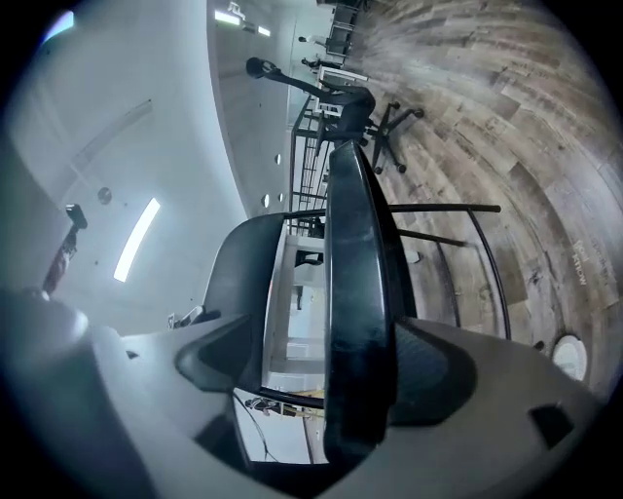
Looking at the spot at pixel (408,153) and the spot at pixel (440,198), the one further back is the spot at pixel (408,153).
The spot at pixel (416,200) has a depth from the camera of 78.4 cm.
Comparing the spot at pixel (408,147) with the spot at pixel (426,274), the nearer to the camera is the spot at pixel (426,274).
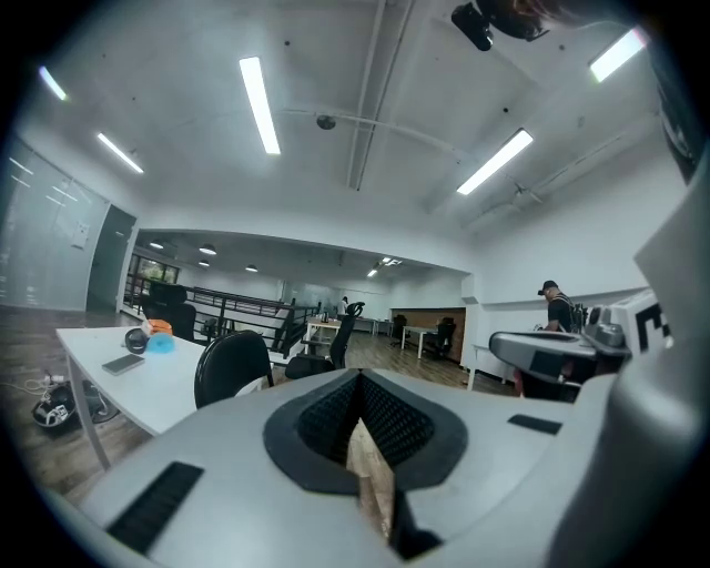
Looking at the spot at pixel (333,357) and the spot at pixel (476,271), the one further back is the spot at pixel (476,271).
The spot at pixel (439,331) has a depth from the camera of 402.3 cm.
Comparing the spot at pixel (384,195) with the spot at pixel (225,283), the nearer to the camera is the spot at pixel (384,195).
